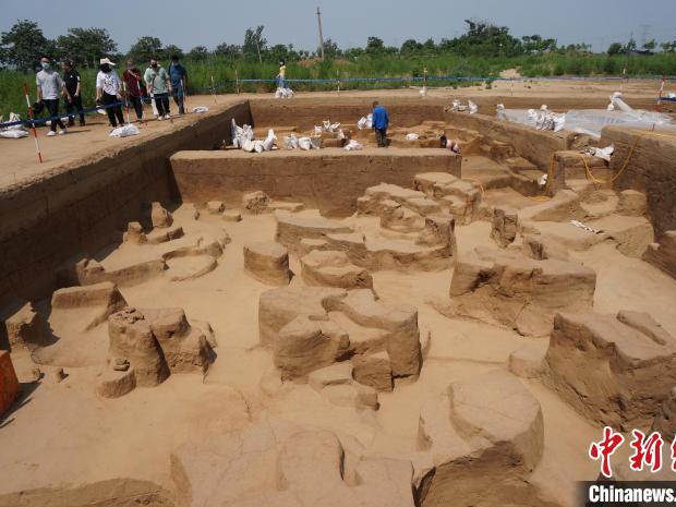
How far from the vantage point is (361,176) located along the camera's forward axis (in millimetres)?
8159

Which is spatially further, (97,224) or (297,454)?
(97,224)

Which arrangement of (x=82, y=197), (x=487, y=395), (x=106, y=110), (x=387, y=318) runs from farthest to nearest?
(x=106, y=110)
(x=82, y=197)
(x=387, y=318)
(x=487, y=395)

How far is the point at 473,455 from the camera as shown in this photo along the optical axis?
2963 millimetres

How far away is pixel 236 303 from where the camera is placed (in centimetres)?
522

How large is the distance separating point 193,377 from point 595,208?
630 cm

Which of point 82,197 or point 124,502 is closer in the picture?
point 124,502

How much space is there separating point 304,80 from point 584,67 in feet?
46.3

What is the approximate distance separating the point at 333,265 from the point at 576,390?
8.26ft

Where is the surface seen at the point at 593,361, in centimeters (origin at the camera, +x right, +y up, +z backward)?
(183, -77, -366)

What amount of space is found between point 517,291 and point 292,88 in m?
16.2

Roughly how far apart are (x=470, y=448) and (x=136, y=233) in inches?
195

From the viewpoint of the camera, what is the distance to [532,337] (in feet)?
15.7

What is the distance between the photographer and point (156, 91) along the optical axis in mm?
10377

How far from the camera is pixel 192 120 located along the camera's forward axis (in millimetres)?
9979

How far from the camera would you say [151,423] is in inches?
136

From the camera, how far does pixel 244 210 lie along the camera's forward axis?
26.4 ft

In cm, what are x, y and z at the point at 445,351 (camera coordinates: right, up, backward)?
(96, -88, -460)

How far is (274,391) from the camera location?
147 inches

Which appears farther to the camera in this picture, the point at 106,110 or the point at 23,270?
the point at 106,110

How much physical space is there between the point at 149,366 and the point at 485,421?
2414 millimetres

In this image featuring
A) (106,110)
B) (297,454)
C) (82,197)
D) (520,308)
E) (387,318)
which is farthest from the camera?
(106,110)

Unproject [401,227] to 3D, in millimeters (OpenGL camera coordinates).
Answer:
(861, 352, -6928)
